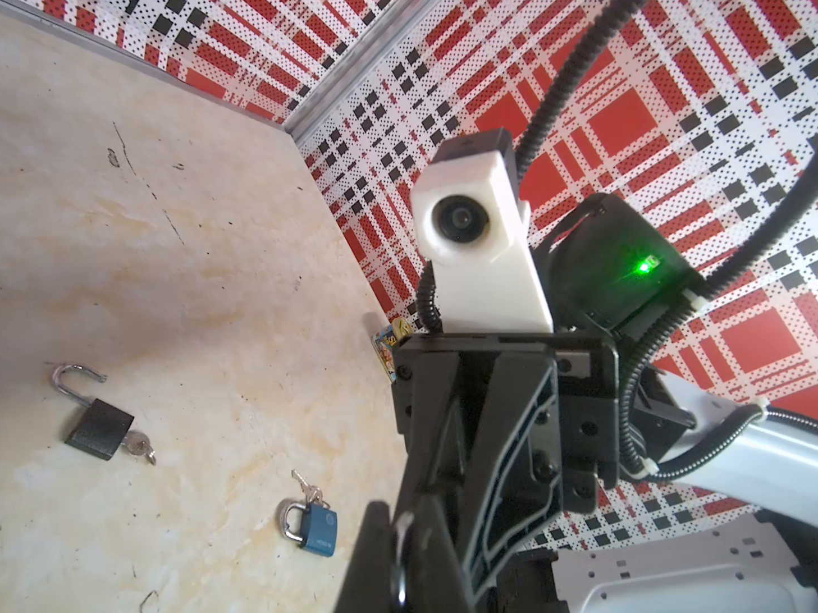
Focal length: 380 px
**Which way would you flick the small blue padlock near [316, 538], right or left from the camera's view, to shrink its gap to the dark padlock near [99, 432]?**
Left.

**If the small blue padlock near [316, 538] and the dark padlock near [99, 432] were swept leftward together in the camera's view, which of the small blue padlock near [316, 538] or the dark padlock near [99, 432] would be at the back, liable to be bumped from behind?**
The small blue padlock.

